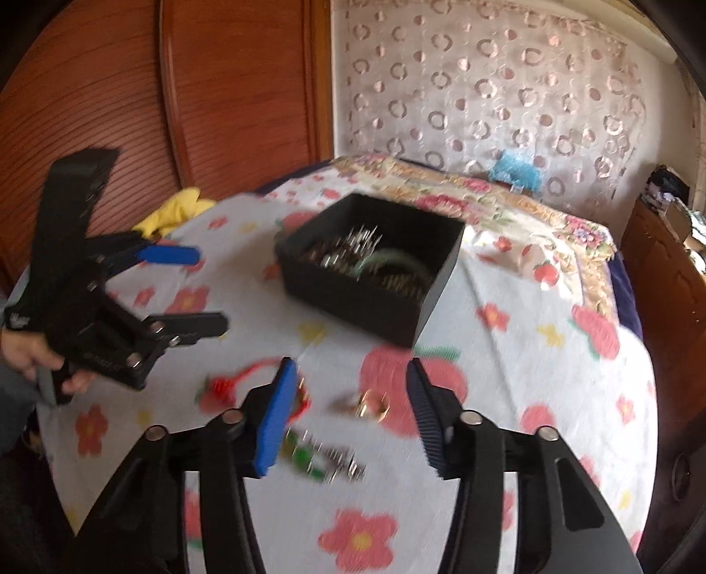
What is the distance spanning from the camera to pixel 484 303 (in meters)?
0.235

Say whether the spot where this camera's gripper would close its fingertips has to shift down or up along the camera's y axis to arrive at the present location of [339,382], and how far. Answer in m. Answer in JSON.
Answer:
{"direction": "down", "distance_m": 0.023}

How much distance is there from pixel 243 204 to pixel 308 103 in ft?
3.260

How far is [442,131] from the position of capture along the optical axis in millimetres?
1618

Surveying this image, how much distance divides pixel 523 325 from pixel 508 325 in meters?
0.017

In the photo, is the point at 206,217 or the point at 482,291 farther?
the point at 206,217

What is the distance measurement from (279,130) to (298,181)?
0.289 metres

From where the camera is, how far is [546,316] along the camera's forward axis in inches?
8.62

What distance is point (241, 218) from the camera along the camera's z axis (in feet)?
1.206

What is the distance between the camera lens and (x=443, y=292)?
24.7cm

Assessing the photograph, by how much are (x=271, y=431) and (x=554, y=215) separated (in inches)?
53.11

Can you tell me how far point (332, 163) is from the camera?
1.205 m

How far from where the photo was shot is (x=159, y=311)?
0.235 m

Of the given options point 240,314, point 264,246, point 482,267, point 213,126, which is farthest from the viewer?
point 213,126

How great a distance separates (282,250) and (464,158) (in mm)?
1964

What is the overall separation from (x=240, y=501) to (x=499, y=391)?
7.32 inches

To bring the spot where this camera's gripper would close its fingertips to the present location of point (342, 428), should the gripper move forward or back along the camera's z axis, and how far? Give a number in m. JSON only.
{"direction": "forward", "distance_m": 0.031}

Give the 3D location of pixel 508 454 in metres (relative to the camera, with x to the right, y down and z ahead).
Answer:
(0.046, 0.046, 0.061)

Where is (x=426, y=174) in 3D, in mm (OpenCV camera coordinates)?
(367, -605, 1211)

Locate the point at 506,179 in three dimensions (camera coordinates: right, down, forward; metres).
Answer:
(1.048, -0.797, 1.496)

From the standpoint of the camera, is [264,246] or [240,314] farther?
[264,246]

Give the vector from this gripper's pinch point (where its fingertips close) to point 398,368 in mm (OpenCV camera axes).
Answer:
(33, 15, 62)

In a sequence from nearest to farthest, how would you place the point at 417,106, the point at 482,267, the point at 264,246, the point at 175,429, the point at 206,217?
1. the point at 175,429
2. the point at 482,267
3. the point at 264,246
4. the point at 206,217
5. the point at 417,106

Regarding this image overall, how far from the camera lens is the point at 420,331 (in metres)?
0.206

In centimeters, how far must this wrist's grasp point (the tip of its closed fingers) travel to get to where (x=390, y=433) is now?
6.1

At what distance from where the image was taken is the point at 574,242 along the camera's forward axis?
32.49 inches
